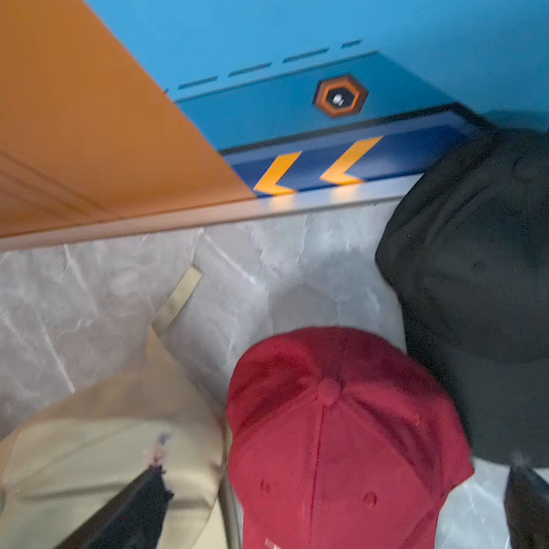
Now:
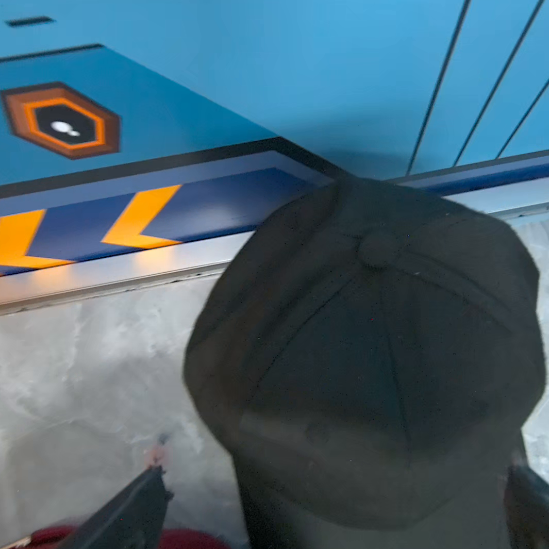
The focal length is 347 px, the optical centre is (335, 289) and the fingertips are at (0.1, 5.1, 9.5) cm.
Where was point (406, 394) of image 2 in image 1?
[537, 250]
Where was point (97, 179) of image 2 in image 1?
[338, 131]
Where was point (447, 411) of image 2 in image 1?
out of view
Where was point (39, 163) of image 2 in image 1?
[315, 121]
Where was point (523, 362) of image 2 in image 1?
out of view
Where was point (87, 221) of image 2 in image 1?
[320, 161]
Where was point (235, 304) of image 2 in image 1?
[422, 207]
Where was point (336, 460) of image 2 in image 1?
[490, 284]
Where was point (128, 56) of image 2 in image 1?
[388, 57]
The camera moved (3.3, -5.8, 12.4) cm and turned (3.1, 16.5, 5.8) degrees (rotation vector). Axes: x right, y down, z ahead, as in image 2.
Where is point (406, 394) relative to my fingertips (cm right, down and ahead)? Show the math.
In image 1: (537, 250)
Lens distortion: small, but non-square pixels can throw off triangulation
Depth ≈ 13.4 cm
Right of the camera ≈ 2.7 cm
Down from the camera ≈ 3.8 cm
From the fingertips = (right, down, depth) − fingertips = (2.7, 3.8, 13.4) − (0.1, 5.1, 9.5) = (2.6, -1.3, 3.9) cm
Between the fingers? no
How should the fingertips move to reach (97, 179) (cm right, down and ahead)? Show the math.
In image 1: (338, 131)
Lens distortion: small
With the camera's turn undone = (338, 131) rotated by (-3.1, -16.5, -5.8) degrees = (221, 152)
Parallax in x = 221 − 97 = 124 px
Pixels from centre = 221 − 335 = -114 px
Depth = (focal length × move right − pixels from centre × move ahead) / parallax = (347 × 3.3 − (-114) × 12.4) / 124 = (1145.1 − (-1413.6)) / 124 = 2558.7 / 124 = 20.6 cm
Right of the camera ≈ -14.1 cm
Down from the camera ≈ -6.1 cm
From the fingertips = (right, down, depth) − fingertips = (-14.1, -6.1, 20.6) − (0.1, 5.1, 9.5) = (-14.2, -11.2, 11.1) cm
Between the fingers? no
